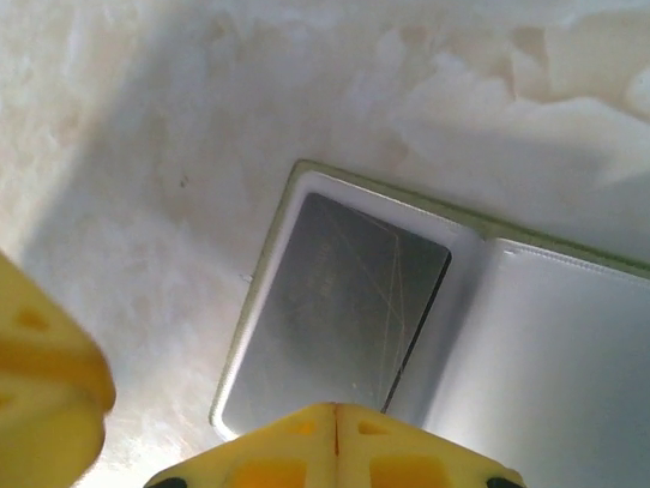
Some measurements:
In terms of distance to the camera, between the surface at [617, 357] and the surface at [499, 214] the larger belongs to the surface at [499, 214].
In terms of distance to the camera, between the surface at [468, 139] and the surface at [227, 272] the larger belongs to the surface at [227, 272].
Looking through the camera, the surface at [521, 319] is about 12 centimeters away.
